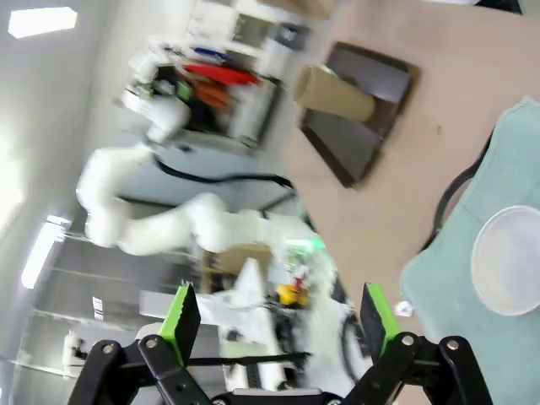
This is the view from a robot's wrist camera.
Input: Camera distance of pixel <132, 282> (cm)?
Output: 348.3 centimeters
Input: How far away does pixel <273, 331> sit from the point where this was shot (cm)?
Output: 109.4 centimeters
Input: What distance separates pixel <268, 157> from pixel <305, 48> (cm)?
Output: 140.5 centimeters
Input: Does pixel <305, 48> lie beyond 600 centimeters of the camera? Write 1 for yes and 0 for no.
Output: 0
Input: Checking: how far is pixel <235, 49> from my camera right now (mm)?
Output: 3162 millimeters
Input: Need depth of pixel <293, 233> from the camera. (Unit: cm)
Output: 99.1 centimeters
